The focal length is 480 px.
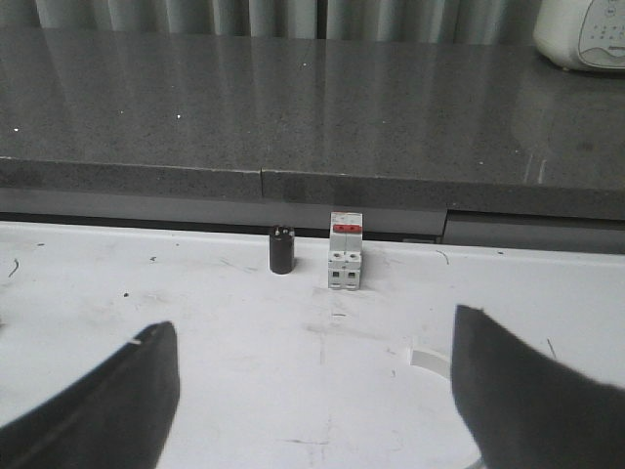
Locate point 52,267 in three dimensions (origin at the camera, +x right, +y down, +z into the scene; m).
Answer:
(-0.298, 0.051, 0.562)

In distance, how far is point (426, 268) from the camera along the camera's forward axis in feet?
1.865

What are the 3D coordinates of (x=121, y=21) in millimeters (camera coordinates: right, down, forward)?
(-438, -468, 1130)

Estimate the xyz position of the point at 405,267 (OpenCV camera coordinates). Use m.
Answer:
(0.114, 0.052, 0.570)

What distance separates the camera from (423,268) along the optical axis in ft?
1.865

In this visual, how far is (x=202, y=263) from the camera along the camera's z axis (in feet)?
1.879

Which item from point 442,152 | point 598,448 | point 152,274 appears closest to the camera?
point 598,448

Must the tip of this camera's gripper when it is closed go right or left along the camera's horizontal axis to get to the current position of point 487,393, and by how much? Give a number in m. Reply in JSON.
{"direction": "right", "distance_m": 0.033}

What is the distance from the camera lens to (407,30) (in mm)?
1107

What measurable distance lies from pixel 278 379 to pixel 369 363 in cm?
8.6

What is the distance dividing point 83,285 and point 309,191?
0.275 meters

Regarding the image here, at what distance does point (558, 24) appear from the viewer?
0.844 m

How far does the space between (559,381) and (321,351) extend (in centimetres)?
39.6

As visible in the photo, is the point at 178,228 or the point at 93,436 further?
the point at 178,228

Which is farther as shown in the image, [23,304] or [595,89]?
[595,89]

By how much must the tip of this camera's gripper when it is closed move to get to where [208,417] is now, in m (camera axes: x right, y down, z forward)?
(-0.088, 0.131, 0.289)

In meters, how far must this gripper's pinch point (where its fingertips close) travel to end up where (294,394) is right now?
0.331

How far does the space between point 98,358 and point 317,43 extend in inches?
31.90

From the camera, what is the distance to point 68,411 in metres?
0.077

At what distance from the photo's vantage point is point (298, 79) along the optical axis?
0.840m

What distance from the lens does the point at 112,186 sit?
0.591 meters

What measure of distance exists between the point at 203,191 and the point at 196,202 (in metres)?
0.026

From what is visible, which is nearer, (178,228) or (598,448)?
(598,448)

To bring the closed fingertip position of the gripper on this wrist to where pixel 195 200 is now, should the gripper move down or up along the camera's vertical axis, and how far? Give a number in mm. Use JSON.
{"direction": "up", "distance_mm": 60}

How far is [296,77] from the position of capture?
0.850 meters

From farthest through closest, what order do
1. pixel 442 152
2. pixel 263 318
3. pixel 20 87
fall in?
pixel 20 87 → pixel 442 152 → pixel 263 318

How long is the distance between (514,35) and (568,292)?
0.761m
